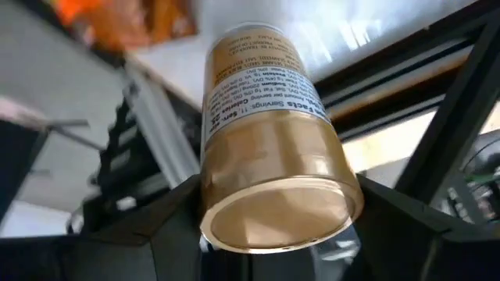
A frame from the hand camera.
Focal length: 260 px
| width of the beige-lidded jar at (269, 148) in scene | 6 cm. |
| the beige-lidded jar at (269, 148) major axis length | 11 cm. |
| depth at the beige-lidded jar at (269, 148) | 9 cm. |
